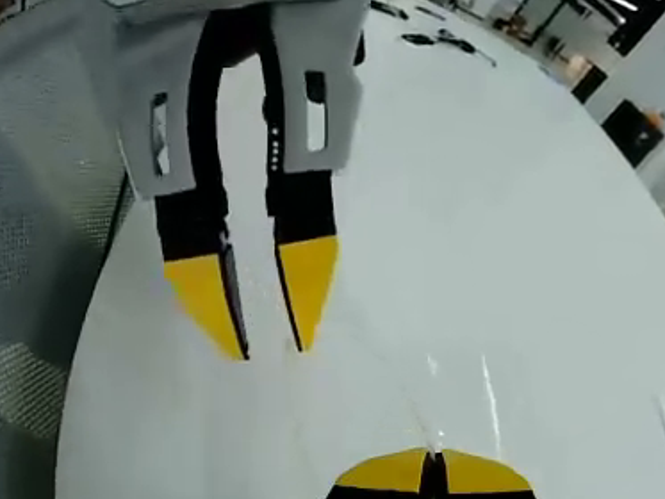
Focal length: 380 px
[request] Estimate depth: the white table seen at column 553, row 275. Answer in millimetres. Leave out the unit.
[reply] 378
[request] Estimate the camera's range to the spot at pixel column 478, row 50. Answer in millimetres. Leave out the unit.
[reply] 990
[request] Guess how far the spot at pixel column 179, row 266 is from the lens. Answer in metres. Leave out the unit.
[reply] 0.131
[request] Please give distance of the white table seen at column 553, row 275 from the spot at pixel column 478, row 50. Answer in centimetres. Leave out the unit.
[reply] 91.4
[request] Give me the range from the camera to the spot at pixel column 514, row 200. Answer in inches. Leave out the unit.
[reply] 17.7
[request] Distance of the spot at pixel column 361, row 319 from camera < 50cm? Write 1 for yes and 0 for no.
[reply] 1
